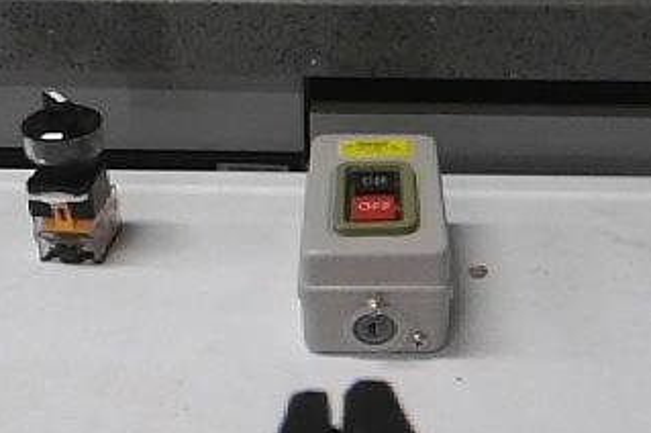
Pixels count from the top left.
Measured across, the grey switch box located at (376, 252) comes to 6 centimetres.
